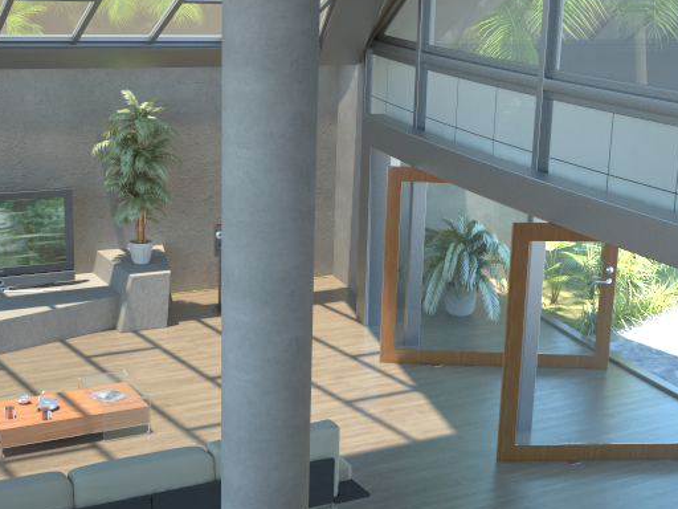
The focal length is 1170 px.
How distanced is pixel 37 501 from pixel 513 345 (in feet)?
13.1

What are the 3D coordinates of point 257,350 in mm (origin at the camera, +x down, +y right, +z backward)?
(390, -329, -4778)

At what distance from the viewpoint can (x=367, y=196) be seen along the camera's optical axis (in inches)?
494

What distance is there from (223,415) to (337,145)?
9.69m

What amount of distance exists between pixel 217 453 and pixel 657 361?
3.91m

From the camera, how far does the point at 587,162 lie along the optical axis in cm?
894

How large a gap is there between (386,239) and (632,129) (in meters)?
3.48

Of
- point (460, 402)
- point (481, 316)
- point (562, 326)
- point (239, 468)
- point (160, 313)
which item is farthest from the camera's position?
point (160, 313)

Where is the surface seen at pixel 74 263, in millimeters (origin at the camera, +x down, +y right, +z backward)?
(99, -2932, -13217)

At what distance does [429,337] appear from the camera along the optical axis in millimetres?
11631

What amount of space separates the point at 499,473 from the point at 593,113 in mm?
2899

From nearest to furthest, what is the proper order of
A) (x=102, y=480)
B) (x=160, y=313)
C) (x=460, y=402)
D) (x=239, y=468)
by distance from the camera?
1. (x=239, y=468)
2. (x=102, y=480)
3. (x=460, y=402)
4. (x=160, y=313)

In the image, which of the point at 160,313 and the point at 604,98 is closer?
the point at 604,98

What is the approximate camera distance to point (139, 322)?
12.5m

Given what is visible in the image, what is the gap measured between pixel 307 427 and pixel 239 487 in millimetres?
380

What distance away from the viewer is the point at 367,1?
38.4ft

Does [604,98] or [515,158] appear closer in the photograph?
[604,98]

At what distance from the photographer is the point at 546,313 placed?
9157 millimetres

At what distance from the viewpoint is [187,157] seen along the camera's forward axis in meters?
13.6

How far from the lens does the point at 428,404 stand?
10.6 m

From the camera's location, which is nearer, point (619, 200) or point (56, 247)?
point (619, 200)

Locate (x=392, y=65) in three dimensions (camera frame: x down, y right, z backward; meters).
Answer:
(-1.99, 0.57, -12.45)

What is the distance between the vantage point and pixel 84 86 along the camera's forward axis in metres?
12.8
